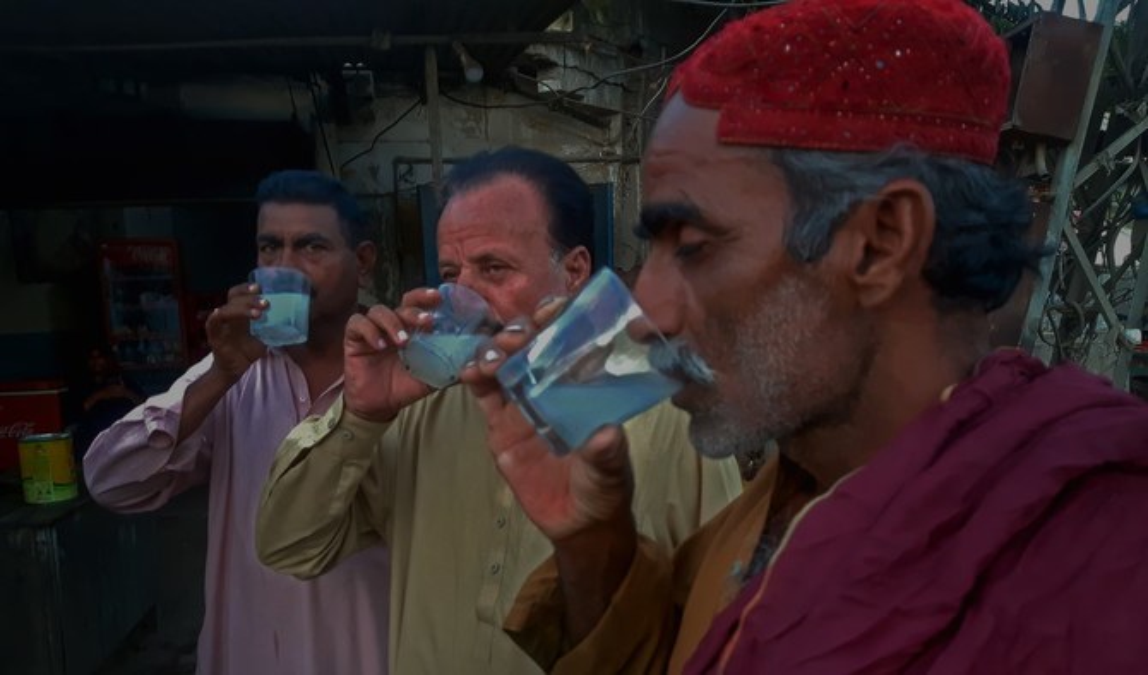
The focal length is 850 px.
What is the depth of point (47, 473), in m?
3.31
